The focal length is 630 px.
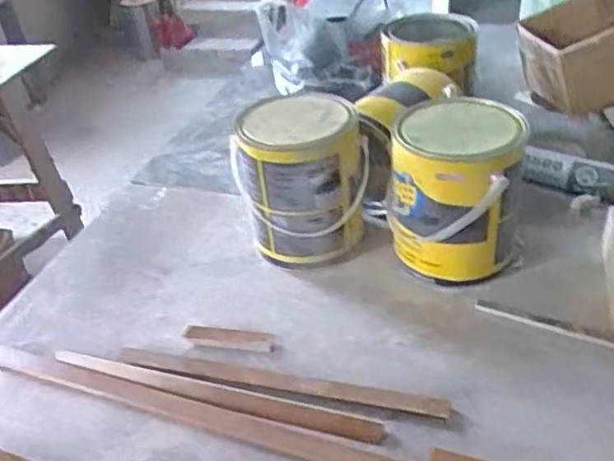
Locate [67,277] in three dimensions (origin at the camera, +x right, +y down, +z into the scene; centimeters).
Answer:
(-30.9, 6.1, 80.9)

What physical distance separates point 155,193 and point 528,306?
571 mm

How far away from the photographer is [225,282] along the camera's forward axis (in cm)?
76.5

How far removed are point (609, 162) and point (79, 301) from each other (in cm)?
69.4

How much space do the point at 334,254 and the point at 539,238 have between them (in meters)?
0.25

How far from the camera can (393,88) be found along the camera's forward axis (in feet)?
2.77

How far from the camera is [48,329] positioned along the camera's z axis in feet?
2.43

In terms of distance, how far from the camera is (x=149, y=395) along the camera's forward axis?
24.93 inches

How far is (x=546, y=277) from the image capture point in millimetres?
715

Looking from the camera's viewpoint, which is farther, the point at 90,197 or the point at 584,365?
the point at 90,197

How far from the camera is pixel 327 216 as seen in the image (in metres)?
0.72

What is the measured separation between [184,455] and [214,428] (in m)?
0.04

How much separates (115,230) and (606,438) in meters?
0.67

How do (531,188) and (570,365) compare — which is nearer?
(570,365)

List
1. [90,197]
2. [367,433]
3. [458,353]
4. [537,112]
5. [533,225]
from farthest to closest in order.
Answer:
[90,197], [537,112], [533,225], [458,353], [367,433]

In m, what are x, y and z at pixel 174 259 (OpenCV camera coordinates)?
(-0.173, 0.038, 0.822)

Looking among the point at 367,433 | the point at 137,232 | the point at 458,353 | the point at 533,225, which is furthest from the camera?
the point at 137,232

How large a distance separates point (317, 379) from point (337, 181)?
221mm

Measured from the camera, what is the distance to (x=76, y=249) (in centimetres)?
87.7

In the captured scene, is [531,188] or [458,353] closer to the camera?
[458,353]

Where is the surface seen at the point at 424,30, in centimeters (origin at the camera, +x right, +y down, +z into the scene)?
(17.4, -29.6, 92.9)

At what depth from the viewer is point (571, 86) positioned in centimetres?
90.3

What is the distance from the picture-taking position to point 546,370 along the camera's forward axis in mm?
603
